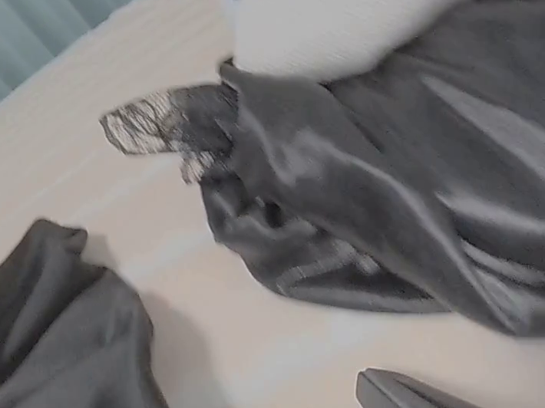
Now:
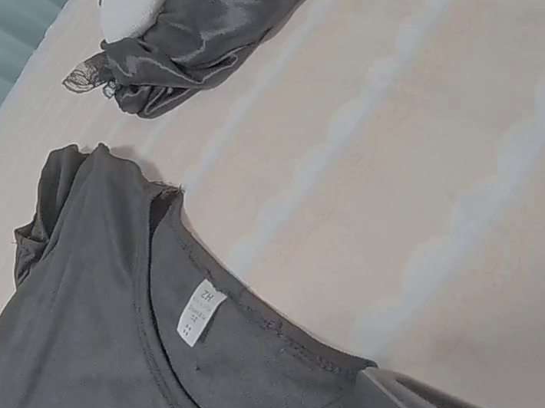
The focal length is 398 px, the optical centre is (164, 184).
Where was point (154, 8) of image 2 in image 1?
[398, 37]
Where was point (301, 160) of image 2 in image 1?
out of view
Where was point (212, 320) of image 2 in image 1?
out of view
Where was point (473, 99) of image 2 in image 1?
out of view
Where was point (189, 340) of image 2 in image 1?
out of view
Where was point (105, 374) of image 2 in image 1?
out of view
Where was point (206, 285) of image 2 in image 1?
out of view
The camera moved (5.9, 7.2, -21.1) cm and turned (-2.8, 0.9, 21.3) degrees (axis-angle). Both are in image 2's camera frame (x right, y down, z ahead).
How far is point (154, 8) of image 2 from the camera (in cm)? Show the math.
Same point in image 1: (398, 37)
Lens distortion: too large to triangulate
Estimated depth: about 32.5 cm
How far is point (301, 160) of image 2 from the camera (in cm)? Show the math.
Same point in image 1: out of view, so can't triangulate
Estimated depth: about 19.6 cm
